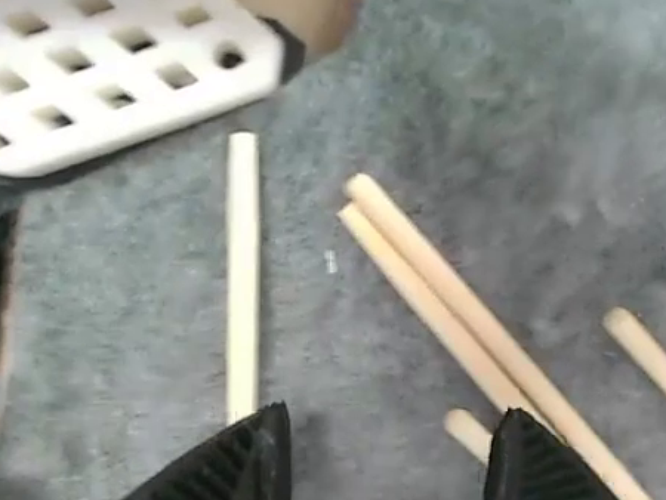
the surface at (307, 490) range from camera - 164 millimeters
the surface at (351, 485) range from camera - 162 millimeters
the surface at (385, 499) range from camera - 167 millimeters
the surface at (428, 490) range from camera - 165 millimeters
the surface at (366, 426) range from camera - 162 millimeters
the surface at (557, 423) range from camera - 162 millimeters
